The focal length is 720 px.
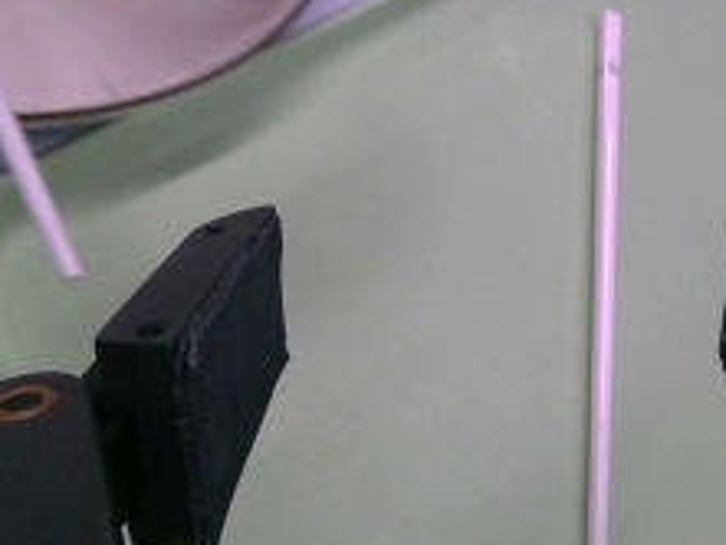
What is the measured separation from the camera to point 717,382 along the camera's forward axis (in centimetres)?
21.8

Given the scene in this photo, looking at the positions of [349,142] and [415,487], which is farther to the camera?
[349,142]

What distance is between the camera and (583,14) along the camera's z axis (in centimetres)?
26.2

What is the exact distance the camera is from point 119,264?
0.602 ft

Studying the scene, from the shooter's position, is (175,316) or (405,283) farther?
(405,283)

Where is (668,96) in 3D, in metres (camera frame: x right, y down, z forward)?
(0.116, -0.067, 0.259)

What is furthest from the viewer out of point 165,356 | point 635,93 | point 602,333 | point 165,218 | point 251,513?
point 635,93

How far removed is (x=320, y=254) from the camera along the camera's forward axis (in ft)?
0.650

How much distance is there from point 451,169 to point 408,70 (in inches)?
1.45

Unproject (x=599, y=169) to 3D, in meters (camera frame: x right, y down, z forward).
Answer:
(0.081, -0.035, 0.237)

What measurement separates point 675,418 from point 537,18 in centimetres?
14.9

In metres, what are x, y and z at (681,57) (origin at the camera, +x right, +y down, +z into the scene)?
(0.127, -0.086, 0.270)

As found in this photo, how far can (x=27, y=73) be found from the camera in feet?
0.612

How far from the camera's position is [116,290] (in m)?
0.181

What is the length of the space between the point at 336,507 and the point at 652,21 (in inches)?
8.72

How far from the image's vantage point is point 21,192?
17.5 centimetres

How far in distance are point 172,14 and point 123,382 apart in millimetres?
159

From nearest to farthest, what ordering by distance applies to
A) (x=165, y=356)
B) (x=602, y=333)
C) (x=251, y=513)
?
(x=165, y=356) → (x=251, y=513) → (x=602, y=333)

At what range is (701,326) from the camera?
224 mm

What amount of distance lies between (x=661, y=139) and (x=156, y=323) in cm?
22.5

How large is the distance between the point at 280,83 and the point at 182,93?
0.046m

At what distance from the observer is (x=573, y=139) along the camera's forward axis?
238mm

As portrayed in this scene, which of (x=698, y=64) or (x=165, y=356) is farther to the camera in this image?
(x=698, y=64)
